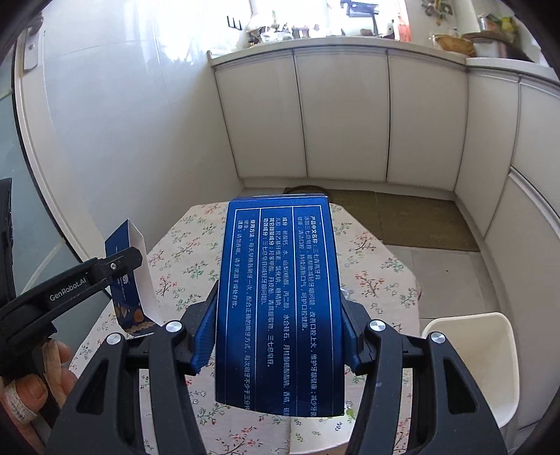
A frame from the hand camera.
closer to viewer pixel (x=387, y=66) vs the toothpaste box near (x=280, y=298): The toothpaste box near (x=280, y=298).
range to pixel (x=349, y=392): 21.6 centimeters.
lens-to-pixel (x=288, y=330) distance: 8.6 centimeters.
